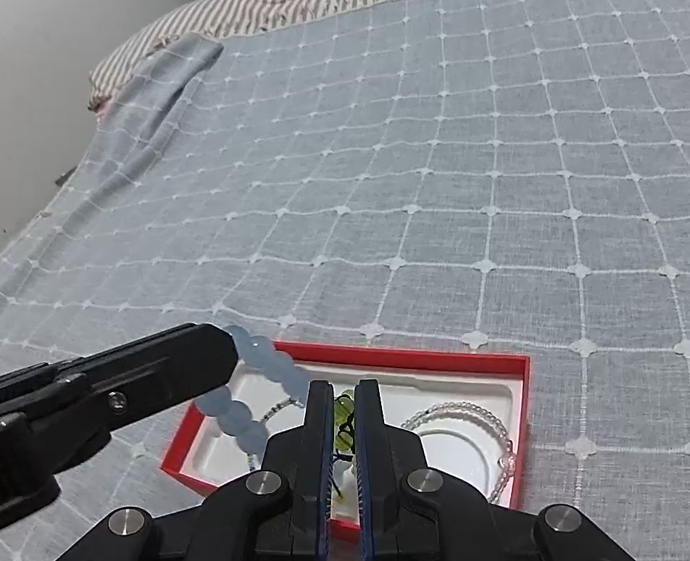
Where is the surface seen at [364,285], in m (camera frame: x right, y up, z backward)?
(0.015, -0.004, -0.355)

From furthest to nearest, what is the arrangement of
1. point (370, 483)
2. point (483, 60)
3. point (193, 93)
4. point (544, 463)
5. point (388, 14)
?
point (193, 93) > point (388, 14) > point (483, 60) > point (544, 463) > point (370, 483)

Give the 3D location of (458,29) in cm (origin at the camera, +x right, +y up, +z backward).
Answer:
(18.7, 41.5, -63.8)

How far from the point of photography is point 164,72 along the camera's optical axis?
856 mm

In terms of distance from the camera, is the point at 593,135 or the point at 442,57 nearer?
the point at 593,135

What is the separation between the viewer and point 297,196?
1.627ft

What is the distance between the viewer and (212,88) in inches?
33.29

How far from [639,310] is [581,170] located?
0.622ft

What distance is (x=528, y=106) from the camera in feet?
1.651

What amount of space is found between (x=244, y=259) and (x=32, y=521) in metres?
0.322

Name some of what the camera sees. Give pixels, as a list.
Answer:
- clear bead strand [488,417]

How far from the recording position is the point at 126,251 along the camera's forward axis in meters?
0.535

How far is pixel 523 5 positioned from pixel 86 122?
174.1 centimetres

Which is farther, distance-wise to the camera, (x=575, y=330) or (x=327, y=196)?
(x=327, y=196)

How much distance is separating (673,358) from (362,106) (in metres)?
0.556

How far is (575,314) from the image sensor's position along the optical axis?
0.273 m

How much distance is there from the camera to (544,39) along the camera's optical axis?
1.788 ft

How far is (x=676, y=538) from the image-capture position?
0.480 feet
